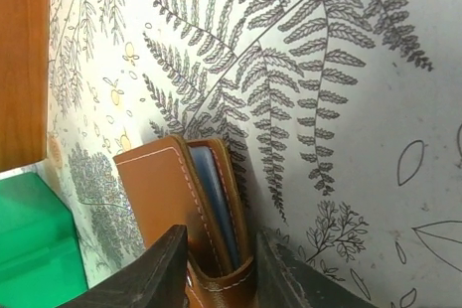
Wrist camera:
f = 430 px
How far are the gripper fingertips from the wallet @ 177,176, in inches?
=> 1.0 in
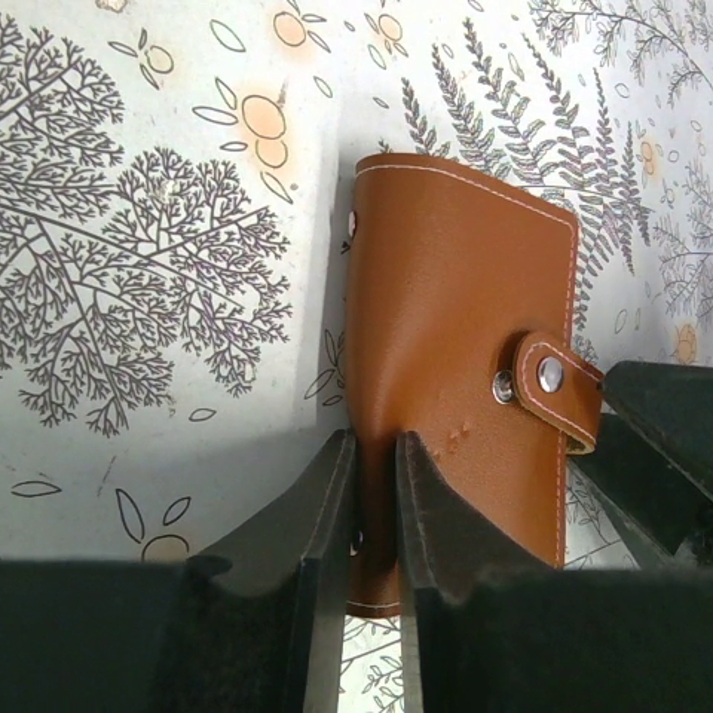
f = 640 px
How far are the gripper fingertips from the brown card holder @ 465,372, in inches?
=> 1.2 in
